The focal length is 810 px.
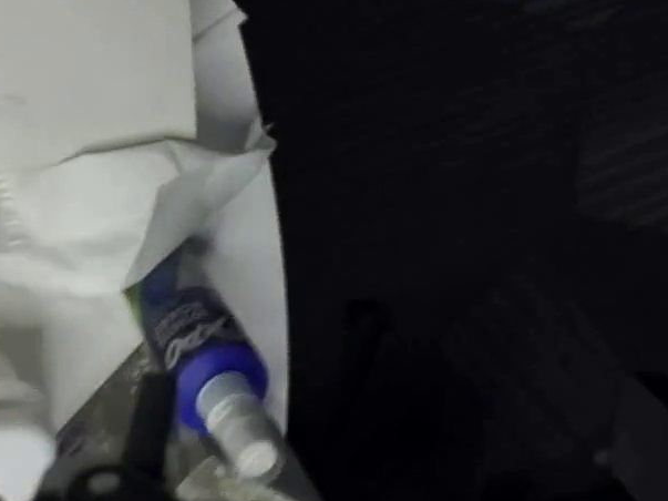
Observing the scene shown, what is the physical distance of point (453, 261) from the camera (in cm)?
164.1

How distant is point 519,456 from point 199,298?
1.721 meters

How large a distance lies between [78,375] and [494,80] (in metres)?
1.150

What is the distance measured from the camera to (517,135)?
5.160 ft

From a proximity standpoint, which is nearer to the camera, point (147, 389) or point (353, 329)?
point (147, 389)

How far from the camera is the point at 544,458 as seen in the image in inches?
80.67

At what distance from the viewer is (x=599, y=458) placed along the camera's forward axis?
2.148 m

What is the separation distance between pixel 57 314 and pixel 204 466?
14.3 centimetres

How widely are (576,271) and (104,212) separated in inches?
59.45

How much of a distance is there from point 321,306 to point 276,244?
101.9 cm

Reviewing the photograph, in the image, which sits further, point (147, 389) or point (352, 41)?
point (352, 41)

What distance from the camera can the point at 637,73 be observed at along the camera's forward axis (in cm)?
163.2

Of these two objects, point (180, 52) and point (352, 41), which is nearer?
point (180, 52)

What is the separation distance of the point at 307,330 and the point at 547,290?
553mm

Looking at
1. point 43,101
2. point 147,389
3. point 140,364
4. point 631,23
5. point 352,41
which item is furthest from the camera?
point 631,23

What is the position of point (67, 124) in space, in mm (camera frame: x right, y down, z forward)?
(-131, -62, 393)

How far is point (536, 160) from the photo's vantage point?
63.76 inches

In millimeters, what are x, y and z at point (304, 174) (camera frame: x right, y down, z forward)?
(-54, -129, 1414)

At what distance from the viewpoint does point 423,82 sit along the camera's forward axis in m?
1.439

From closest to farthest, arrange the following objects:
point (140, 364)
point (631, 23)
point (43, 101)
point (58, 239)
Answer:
point (43, 101) → point (58, 239) → point (140, 364) → point (631, 23)

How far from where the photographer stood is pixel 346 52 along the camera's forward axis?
1355mm

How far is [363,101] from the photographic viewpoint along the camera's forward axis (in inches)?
55.32

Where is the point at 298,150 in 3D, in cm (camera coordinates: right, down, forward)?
(-6.3, -16.8, 138.9)
